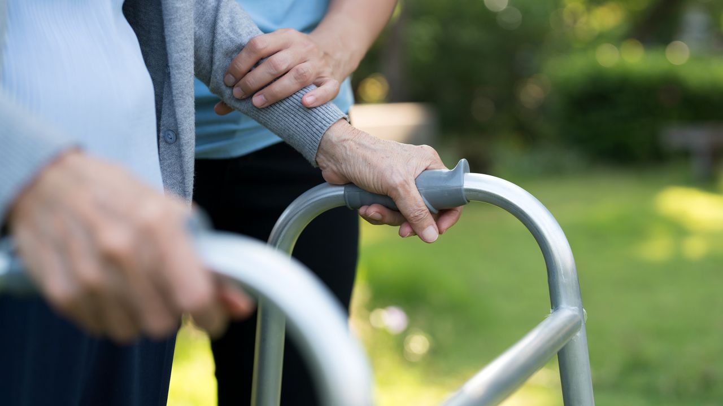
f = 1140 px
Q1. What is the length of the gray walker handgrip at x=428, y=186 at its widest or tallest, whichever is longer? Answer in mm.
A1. 115

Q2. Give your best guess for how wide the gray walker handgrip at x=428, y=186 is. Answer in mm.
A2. 38

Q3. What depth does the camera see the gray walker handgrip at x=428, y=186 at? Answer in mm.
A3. 1099

